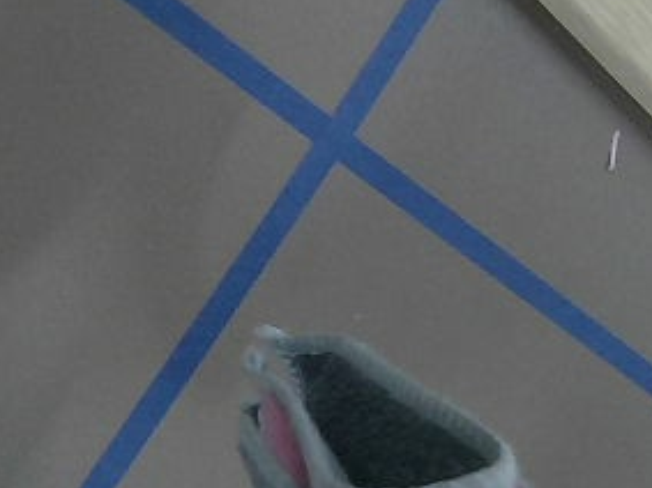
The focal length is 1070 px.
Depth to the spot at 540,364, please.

Looks like 398 millimeters.

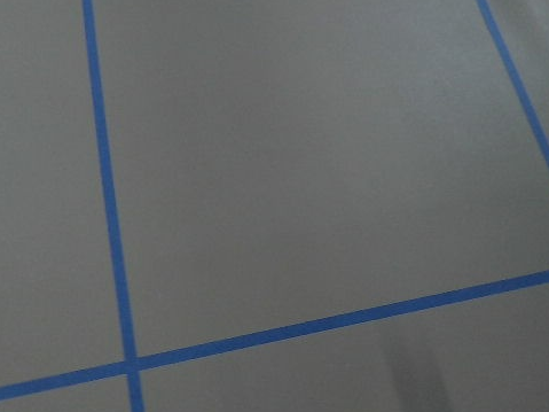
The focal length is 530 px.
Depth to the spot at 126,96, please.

Looks like 502 millimeters.

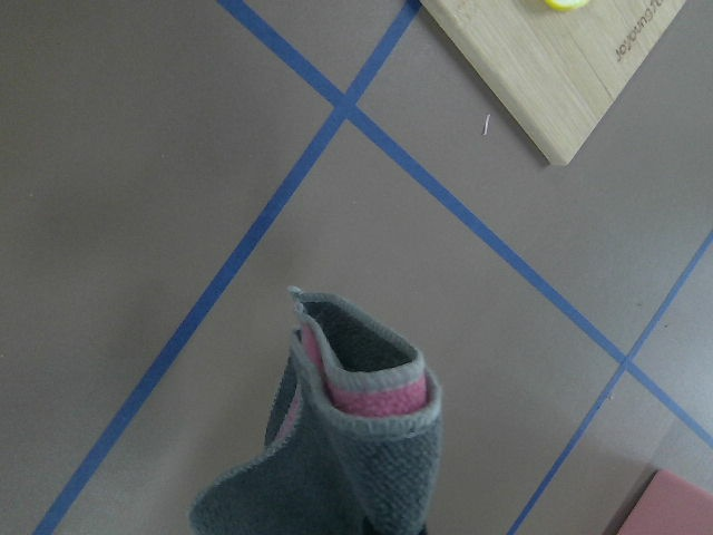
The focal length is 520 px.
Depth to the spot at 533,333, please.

Looks like 452 millimeters.

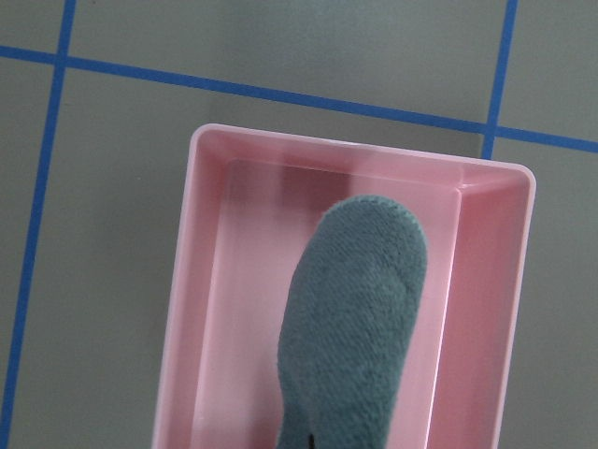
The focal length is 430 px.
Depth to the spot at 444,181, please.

Looks like 390 millimeters.

